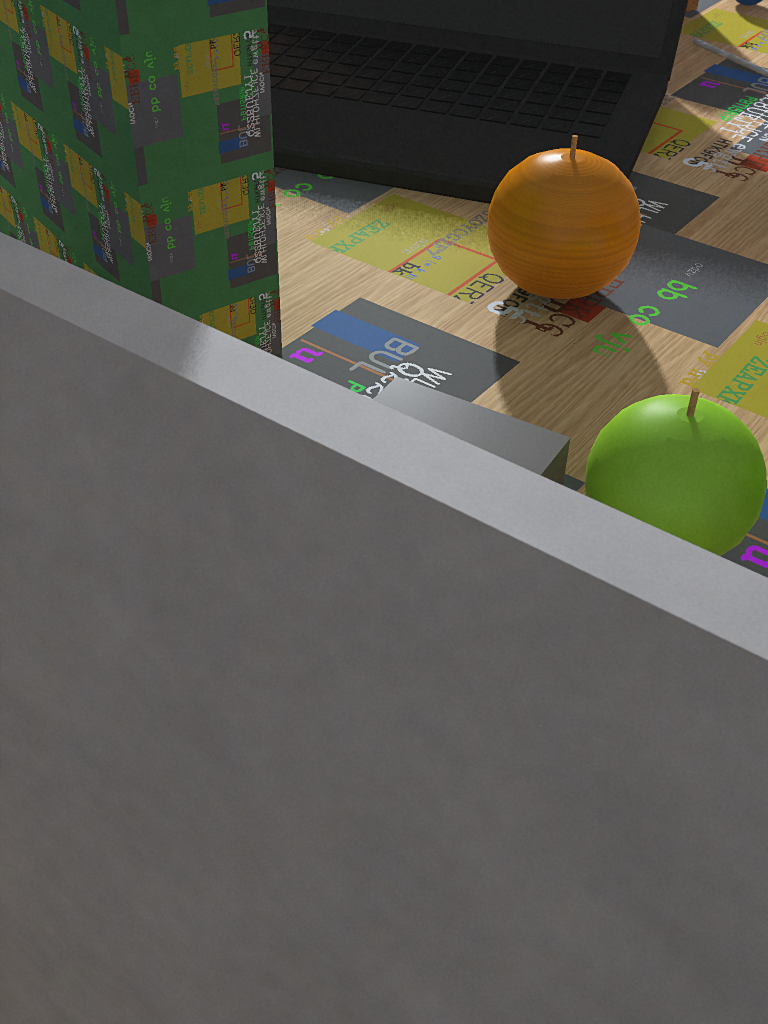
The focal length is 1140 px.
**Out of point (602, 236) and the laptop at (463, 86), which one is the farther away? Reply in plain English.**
Out of point (602, 236) and the laptop at (463, 86), the one further from the camera is the laptop at (463, 86).

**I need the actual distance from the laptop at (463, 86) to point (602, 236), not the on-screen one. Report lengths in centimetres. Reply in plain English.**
The straight-line distance between the laptop at (463, 86) and point (602, 236) is 26.9 cm.

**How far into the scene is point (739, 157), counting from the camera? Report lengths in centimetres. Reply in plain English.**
Seen from the camera, point (739, 157) lies at a depth of 68.7 cm.

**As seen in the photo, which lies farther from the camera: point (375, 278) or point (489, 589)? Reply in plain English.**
As for point (375, 278) and point (489, 589), the farther away is point (375, 278).

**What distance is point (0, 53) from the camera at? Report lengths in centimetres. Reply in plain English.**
Point (0, 53) sits 45.2 cm from the camera.

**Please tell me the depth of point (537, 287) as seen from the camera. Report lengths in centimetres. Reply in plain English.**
Looking through the camera, point (537, 287) is about 53.3 cm away.

